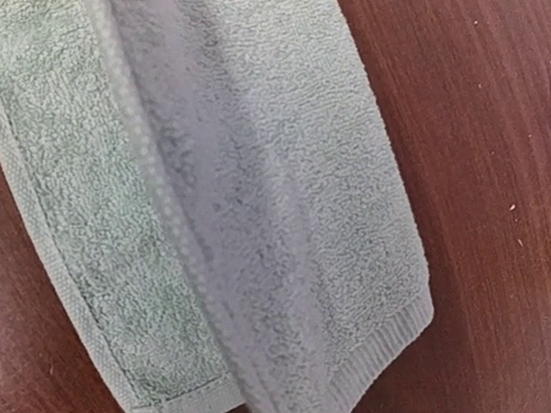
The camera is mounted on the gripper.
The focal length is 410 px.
**Who's closer to the camera, the point at (284,152) or the point at (67,262)?**
point at (67,262)

**Compare the depth of the point at (395,211) and the point at (117,136). Which is farther?**
point at (395,211)

**What's the distance to the point at (261,81) from the camera position? Use inches. Digits only.**
5.4

**How much distance lies between the point at (67,262) and the point at (395,211), point to point? Use inches. Digits only.**
4.8

